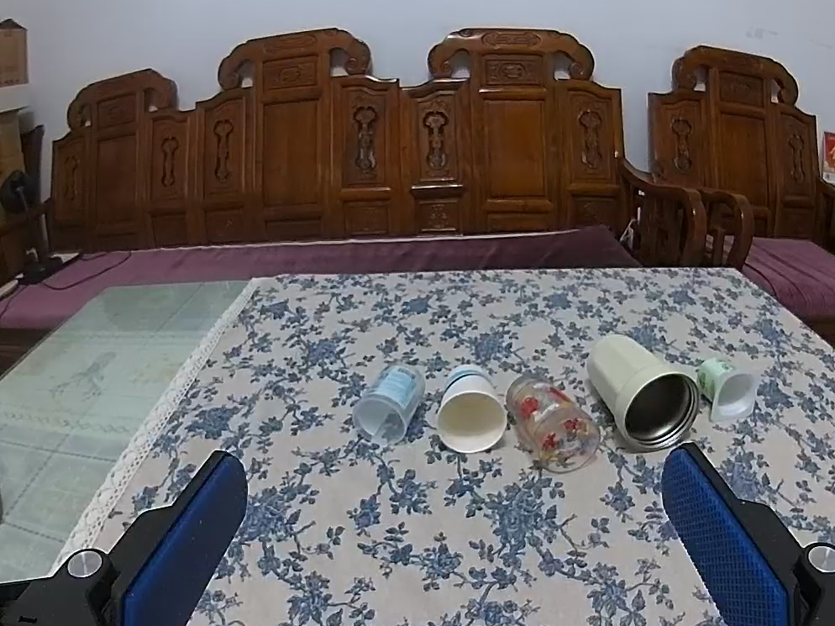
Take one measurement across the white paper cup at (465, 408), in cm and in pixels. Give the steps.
True size ≈ 7.1 cm
Edges: (441, 399), (506, 425)
Size in the image = √((506 − 441)² + (425 − 399)²) = 70 px
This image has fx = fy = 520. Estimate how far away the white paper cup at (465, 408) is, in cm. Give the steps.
Distance = focal length × true size / size in the image = 520 × 7.1 / 70 = 52.7 cm
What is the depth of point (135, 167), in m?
1.537
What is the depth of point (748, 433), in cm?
50.9
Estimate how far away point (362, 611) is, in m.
0.336
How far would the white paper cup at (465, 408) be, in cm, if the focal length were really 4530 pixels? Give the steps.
Distance = focal length × true size / size in the image = 4530 × 7.1 / 70 = 459.5 cm
